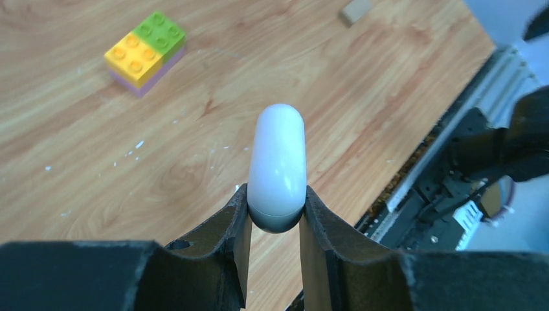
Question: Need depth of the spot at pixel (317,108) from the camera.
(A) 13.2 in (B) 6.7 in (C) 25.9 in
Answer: (A) 13.2 in

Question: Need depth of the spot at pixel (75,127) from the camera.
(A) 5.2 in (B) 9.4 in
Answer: (B) 9.4 in

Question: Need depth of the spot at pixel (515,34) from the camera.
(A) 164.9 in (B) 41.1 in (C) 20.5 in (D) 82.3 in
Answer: (C) 20.5 in

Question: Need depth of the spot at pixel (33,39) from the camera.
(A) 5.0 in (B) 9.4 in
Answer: (B) 9.4 in

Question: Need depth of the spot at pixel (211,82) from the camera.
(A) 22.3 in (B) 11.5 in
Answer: (B) 11.5 in

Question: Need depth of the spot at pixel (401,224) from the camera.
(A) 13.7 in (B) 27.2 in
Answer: (A) 13.7 in

